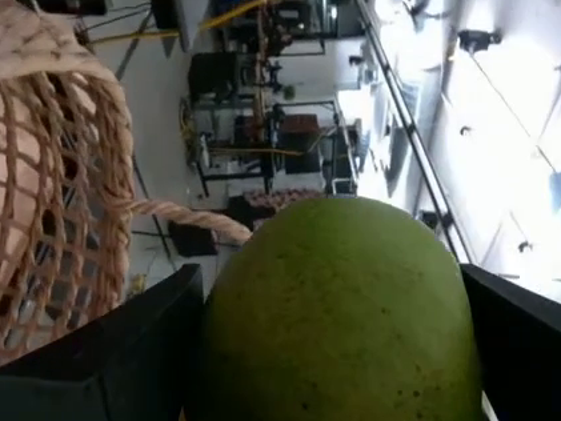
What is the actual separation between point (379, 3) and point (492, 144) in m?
2.341

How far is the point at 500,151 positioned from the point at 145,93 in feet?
10.503

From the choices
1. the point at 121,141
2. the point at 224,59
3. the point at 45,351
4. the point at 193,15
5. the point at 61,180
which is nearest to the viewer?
the point at 45,351

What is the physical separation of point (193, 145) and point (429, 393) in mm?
4664

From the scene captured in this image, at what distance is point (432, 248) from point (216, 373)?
1.90 inches

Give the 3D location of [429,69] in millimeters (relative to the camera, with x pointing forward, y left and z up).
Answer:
(5068, -1781, 1675)

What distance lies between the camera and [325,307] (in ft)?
0.247

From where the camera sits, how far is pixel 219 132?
4888 millimetres

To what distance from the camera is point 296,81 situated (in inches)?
207.26

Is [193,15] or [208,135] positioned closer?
[193,15]

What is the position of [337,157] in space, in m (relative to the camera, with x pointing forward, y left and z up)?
(5.342, -0.714, 0.653)

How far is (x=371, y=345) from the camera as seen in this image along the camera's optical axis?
7.2cm

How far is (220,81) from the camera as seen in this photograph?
4692 mm

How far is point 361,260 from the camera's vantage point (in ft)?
0.259

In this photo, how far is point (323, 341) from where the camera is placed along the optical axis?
7.3 centimetres

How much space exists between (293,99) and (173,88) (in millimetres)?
1657

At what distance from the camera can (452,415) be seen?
71 mm

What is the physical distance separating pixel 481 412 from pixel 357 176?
5.432 meters

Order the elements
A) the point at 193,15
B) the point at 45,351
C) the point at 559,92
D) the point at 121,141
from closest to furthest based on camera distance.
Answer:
1. the point at 45,351
2. the point at 121,141
3. the point at 193,15
4. the point at 559,92

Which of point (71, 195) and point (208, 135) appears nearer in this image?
point (71, 195)

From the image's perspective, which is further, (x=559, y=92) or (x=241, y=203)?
(x=241, y=203)

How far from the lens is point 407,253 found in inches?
3.21

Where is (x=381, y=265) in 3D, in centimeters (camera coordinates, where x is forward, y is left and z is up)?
(7.9, -1.9, -1.0)
